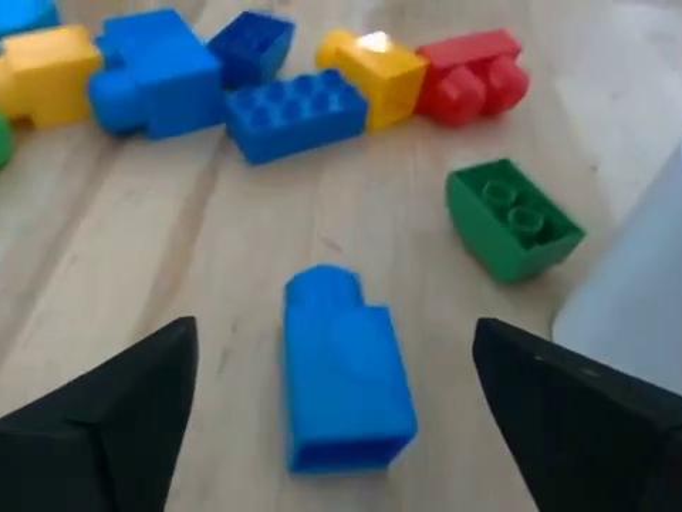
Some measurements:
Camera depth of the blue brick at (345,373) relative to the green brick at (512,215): closer.
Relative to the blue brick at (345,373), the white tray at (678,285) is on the right in the image.
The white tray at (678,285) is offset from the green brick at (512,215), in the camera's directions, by 11 mm to the right, 24 mm down and 67 mm back.
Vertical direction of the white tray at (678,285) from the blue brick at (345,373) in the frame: up
